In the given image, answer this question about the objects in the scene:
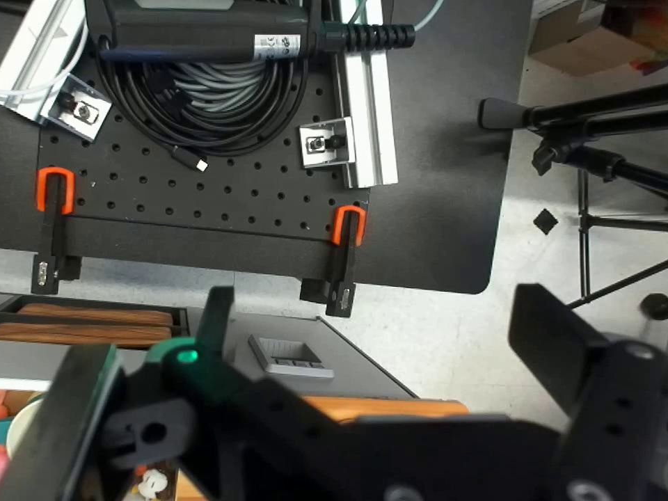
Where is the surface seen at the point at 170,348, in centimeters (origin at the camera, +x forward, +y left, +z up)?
(11.4, 3.7, -2.2)

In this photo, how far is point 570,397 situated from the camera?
0.14 m

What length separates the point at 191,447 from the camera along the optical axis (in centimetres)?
11.2

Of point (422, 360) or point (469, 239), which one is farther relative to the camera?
point (422, 360)

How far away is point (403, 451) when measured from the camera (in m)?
0.08

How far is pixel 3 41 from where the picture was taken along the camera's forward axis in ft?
1.33

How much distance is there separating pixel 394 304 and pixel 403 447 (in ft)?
4.25

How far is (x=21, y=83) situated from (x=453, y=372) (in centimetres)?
131.3

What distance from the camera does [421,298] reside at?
4.564 feet

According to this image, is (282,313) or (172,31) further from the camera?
(282,313)

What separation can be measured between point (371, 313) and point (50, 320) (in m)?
0.76

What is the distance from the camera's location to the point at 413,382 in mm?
1427

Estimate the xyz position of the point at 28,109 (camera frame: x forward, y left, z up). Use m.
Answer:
(0.385, 0.240, 0.111)

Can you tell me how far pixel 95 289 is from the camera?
3.679 feet

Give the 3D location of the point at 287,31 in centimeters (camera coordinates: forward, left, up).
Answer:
(38.6, 3.5, 16.6)

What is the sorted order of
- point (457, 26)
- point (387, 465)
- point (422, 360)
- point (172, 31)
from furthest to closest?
point (422, 360), point (457, 26), point (172, 31), point (387, 465)

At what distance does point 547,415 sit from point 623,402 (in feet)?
5.41

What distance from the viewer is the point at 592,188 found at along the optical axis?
59.53 inches

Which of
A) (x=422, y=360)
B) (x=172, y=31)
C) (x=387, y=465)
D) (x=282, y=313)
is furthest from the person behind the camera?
(x=422, y=360)

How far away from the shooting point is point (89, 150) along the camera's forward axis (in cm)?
43.4

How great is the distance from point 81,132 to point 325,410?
45.0 centimetres

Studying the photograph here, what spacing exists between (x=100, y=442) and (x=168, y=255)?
400 mm

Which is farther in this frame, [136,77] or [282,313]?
[282,313]
